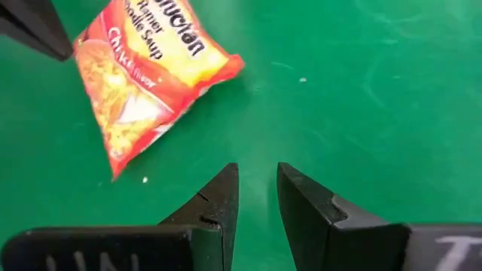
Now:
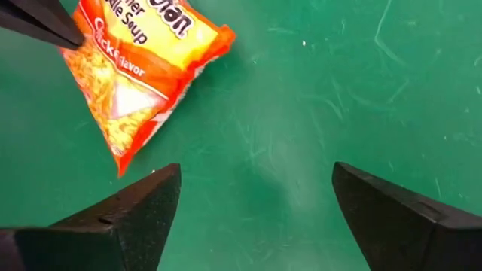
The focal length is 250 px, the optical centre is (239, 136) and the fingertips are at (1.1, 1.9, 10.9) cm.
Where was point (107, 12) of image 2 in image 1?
[128, 26]
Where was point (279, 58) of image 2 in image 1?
[278, 90]
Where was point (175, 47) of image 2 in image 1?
[186, 66]
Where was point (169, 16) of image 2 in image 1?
[185, 38]
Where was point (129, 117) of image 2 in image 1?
[133, 125]
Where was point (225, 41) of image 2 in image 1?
[233, 68]
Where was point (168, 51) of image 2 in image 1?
[179, 69]
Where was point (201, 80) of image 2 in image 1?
[204, 101]
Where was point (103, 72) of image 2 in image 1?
[114, 79]
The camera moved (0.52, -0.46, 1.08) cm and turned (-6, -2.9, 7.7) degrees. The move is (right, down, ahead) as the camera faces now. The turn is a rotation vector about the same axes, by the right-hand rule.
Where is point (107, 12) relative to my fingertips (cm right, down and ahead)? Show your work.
Match in image 1: (128, 26)
Lens distortion: small
Without the rotation = (128, 26) rotated by (6, 2.9, -7.7) degrees = (122, 12)
Parallax in x = 122 - 107 = 15 px
Pixels from centre = 122 - 239 = -117 px
Depth = (focal length * move right - pixels from centre * move ahead) / parallax = (250 * 0.52 - (-117) * 1.08) / 15 = (130 - (-126.36)) / 15 = 256.36 / 15 = 17.1 cm
Right of the camera ≈ -9.2 cm
Down from the camera ≈ -8.6 cm
Offset = (right, down, depth) - fingertips = (-9.2, -8.6, 17.1) - (1.1, 1.9, 10.9) = (-10.3, -10.5, 6.2) cm
If I closed now, would that point be between the fingertips? no
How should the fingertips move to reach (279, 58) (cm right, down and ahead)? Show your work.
Match in image 1: (278, 90)
Lens distortion: small
Without the rotation = (278, 90) rotated by (6, 2.9, -7.7) degrees = (284, 56)
Parallax in x = 284 - 279 = 5 px, too small to triangulate
Estimated depth ≈ 15.6 cm
Right of the camera = (x - centre x) * depth / focal length = (279 - 239) * 15.6 / 250 = 2.5 cm
Down from the camera = (y - centre y) * depth / focal length = (58 - 136) * 15.6 / 250 = -4.9 cm
Offset = (right, down, depth) - fingertips = (2.5, -4.9, 15.6) - (1.1, 1.9, 10.9) = (1.4, -6.8, 4.7) cm
If I closed now, would that point be between the fingertips? no
